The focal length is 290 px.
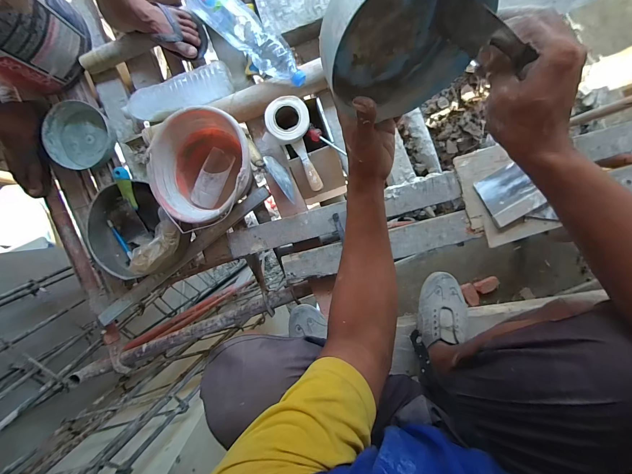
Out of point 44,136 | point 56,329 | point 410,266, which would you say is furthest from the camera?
point 410,266

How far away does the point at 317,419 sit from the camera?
25.5 cm

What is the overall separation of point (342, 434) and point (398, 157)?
67.2 cm

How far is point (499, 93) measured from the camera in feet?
0.828

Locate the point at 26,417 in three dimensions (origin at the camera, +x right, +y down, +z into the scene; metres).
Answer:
(-0.904, 0.564, 0.892)

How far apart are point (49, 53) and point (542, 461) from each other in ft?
4.018

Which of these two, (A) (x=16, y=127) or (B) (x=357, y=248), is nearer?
(B) (x=357, y=248)

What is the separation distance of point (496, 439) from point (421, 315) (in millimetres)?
299

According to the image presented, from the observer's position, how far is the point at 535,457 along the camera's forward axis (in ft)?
1.110

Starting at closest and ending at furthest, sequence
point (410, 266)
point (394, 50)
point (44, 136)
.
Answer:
point (394, 50) < point (44, 136) < point (410, 266)

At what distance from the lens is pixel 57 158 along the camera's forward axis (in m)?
0.782

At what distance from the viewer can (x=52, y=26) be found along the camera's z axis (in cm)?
67.8

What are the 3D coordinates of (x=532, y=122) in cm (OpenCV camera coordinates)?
(18.6, -9.8, 24.5)

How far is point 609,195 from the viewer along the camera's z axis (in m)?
0.227

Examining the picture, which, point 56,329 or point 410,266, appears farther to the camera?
point 410,266

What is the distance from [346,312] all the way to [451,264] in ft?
8.036

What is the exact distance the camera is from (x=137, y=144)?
2.642ft

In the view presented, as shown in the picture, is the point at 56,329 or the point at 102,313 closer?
the point at 102,313

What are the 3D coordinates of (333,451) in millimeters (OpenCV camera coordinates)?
(15, 182, 242)

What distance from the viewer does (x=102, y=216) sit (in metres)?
0.793

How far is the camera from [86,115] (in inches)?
31.51

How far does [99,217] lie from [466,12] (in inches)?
36.05

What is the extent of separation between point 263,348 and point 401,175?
61.1 centimetres
